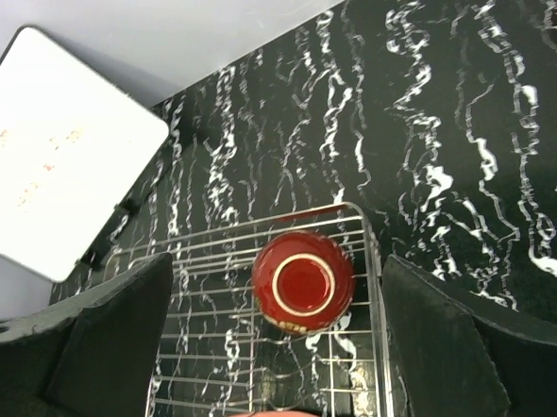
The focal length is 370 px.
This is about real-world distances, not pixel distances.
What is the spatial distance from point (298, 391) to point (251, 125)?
41.6 cm

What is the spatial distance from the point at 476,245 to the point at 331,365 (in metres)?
0.209

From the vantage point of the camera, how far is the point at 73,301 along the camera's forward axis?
0.096 meters

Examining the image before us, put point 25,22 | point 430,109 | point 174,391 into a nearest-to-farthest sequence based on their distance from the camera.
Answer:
point 430,109
point 174,391
point 25,22

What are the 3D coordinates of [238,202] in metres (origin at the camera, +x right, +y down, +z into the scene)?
(-0.064, -0.010, 0.593)

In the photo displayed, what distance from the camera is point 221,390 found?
500 millimetres

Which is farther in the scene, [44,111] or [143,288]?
[44,111]

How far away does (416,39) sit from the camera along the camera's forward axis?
505mm

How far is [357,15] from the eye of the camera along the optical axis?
0.580 m

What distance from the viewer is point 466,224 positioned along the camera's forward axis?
0.396 meters

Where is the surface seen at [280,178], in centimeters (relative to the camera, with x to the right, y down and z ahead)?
(0.3, -4.5, 56.1)

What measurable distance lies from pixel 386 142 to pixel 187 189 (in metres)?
0.366

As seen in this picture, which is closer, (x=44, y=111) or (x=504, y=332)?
(x=504, y=332)

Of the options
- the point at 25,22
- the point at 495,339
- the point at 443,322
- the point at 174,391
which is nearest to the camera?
the point at 495,339

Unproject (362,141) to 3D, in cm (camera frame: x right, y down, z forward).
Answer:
(11.4, -9.0, 50.1)

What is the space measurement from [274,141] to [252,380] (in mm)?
353

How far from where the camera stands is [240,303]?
52.8cm

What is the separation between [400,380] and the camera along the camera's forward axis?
0.382 metres

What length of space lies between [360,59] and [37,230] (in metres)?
0.681

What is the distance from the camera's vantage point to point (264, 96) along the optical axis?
0.638 m

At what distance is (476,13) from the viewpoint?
1.536 feet

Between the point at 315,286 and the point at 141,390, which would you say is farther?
the point at 315,286

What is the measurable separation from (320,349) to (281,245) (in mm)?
148
